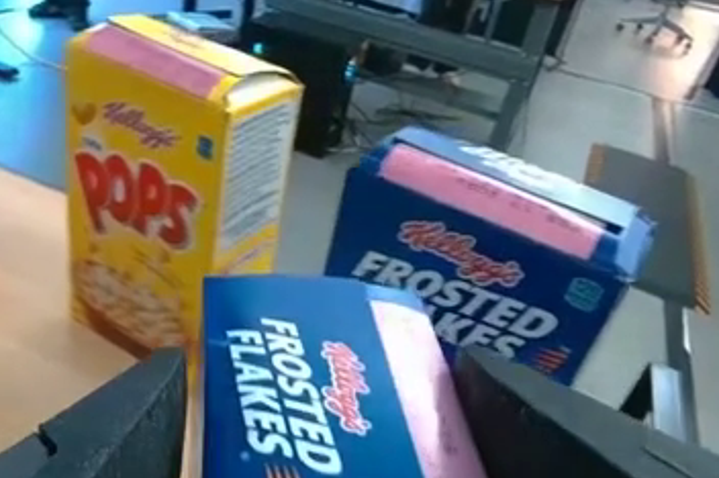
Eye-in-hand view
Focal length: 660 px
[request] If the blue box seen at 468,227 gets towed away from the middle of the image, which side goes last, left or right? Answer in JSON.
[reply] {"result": "left"}
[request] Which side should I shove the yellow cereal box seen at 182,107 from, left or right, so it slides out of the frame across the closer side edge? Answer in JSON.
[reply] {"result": "right"}
